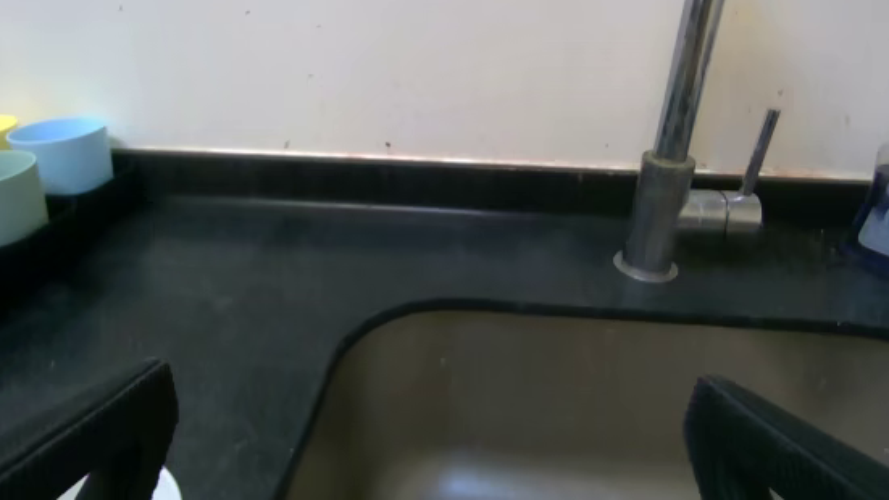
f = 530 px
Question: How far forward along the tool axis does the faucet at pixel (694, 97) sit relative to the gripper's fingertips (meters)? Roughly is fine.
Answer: Approximately 0.28 m

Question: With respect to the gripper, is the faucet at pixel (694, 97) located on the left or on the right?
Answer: Right

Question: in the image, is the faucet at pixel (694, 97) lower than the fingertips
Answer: No

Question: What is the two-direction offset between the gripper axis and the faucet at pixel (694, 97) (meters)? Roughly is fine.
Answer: Right 0.17 m and down 0.03 m

